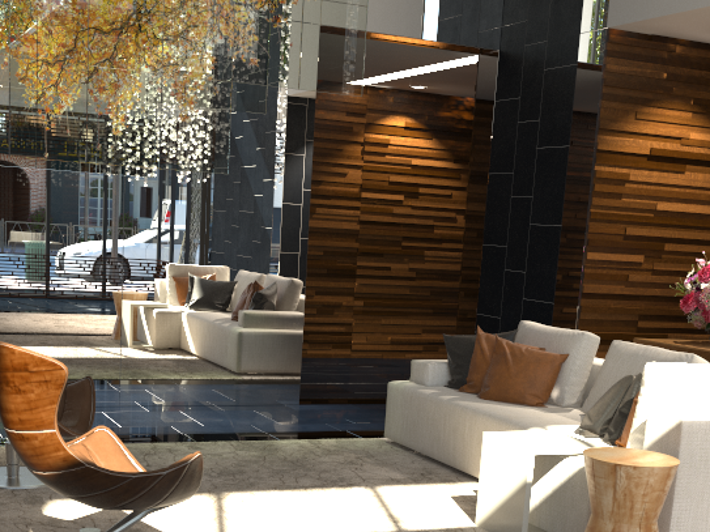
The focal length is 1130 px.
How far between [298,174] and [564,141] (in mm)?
1941

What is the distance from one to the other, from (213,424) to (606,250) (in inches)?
119

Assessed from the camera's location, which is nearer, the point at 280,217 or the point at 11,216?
the point at 11,216

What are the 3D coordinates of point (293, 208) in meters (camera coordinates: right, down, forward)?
(-0.46, -0.41, 8.58)

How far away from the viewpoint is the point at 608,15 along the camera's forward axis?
799cm

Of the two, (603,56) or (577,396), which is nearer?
(577,396)

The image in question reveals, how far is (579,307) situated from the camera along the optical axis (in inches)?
318

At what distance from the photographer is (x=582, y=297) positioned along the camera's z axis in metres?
8.06

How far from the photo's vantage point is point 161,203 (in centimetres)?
816

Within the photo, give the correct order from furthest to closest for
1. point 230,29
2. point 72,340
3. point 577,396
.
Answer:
point 72,340, point 230,29, point 577,396

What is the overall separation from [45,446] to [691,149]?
5881 mm

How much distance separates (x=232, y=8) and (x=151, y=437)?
8.90ft

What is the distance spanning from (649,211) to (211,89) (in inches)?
127

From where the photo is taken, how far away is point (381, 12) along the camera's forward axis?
8.79m

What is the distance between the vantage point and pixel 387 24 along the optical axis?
28.9ft

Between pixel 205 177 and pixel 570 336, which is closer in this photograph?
pixel 570 336

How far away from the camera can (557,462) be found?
5.11 metres

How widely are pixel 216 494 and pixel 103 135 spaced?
255 centimetres

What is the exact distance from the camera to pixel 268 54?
747cm

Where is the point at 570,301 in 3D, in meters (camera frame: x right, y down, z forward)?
(1.54, 0.26, 8.15)

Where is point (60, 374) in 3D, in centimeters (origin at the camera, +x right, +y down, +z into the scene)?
(-99, 37, 378)

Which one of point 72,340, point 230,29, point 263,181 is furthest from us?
point 263,181

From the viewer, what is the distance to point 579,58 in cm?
826
